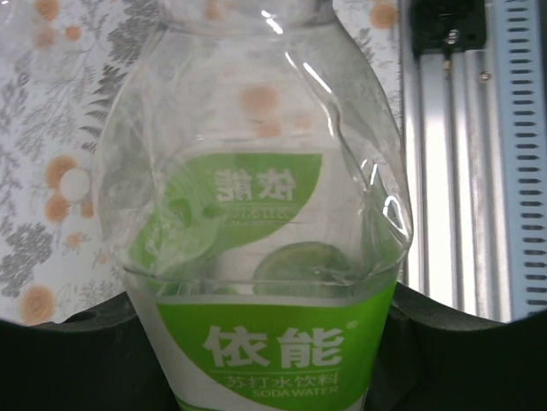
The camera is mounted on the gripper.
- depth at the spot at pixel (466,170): 333 millimetres.
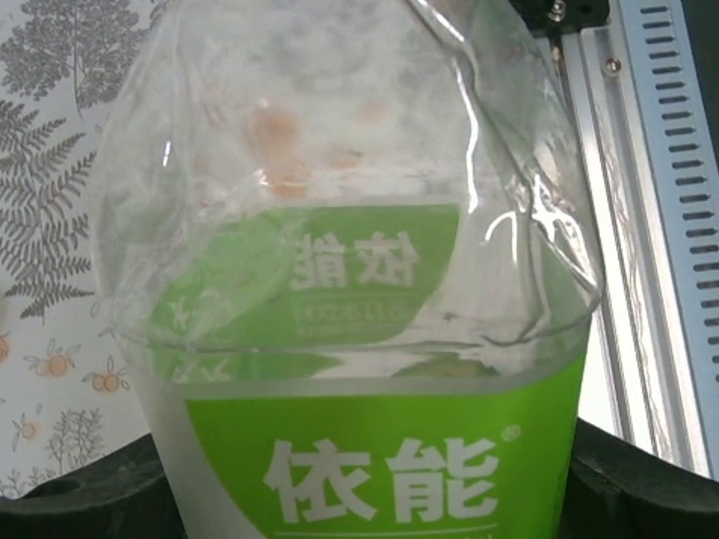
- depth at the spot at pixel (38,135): 411 millimetres.
